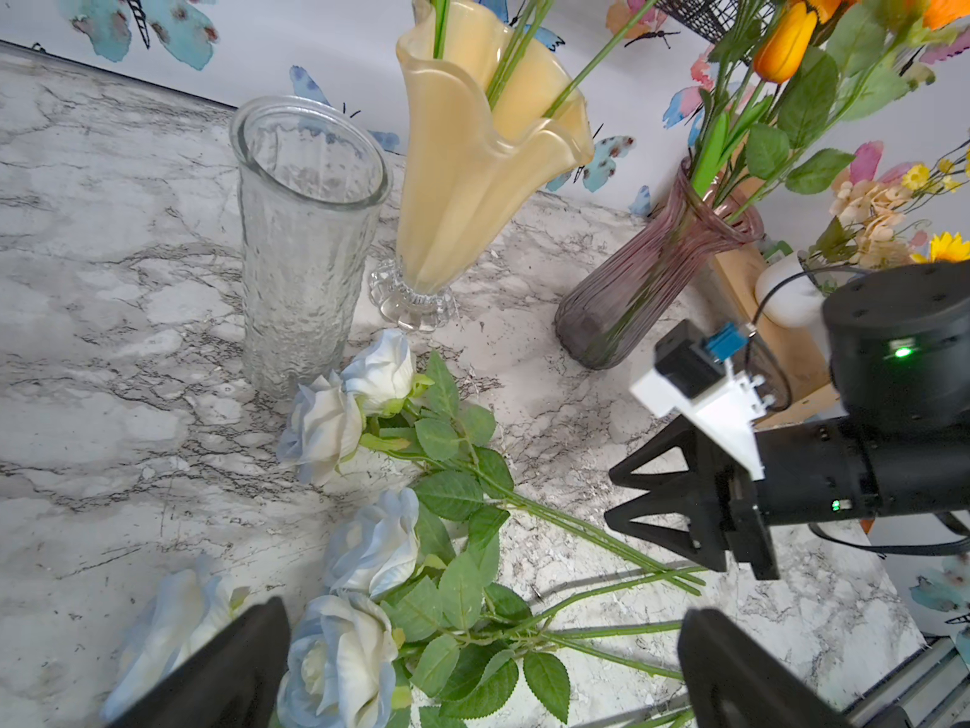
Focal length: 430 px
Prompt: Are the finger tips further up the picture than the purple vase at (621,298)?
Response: no

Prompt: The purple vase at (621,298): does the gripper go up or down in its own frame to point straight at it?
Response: down

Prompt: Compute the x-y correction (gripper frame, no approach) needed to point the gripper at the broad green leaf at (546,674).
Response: right by 0.046 meters; down by 0.221 meters

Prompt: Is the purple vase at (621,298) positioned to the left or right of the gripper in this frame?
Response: right

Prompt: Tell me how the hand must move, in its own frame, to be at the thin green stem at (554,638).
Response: right by 0.057 meters; down by 0.229 meters; forward by 0.153 meters

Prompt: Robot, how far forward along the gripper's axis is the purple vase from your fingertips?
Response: 0.359 meters

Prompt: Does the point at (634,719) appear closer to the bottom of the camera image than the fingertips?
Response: yes

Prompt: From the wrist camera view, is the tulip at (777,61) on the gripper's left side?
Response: no

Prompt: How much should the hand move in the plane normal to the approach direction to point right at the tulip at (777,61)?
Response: right by 0.233 meters; up by 0.151 meters

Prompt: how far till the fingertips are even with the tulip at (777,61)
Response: 0.345 meters

